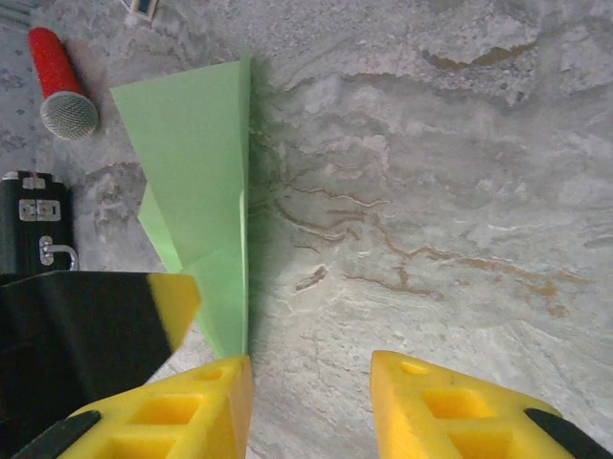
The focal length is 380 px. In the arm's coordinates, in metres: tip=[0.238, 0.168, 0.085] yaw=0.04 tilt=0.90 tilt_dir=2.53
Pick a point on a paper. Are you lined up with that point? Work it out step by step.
Paper: at (201, 112)
Where the gripper would land if lowered vertically: (442, 326)
Error right in the picture ~ -0.134 m
Error up in the picture ~ 0.116 m
Picture right, in the arm's axes = (cos(yaw), sin(yaw)) = (cos(0.04), sin(0.04)) = (0.999, 0.040)
Picture up, in the arm's axes = (-sin(yaw), cos(yaw)) = (-0.040, 0.999)
Move = error right * picture right + error up * picture up = -0.134 * (0.999, 0.040) + 0.116 * (-0.040, 0.999) = (-0.139, 0.111) m
New position = tip + move = (0.238, 0.168) + (-0.139, 0.111) = (0.099, 0.279) m
Distance to move = sqrt((-0.139)**2 + 0.111**2) = 0.178 m
Lined up (within 0.02 m)? 0.178 >= 0.02, so no
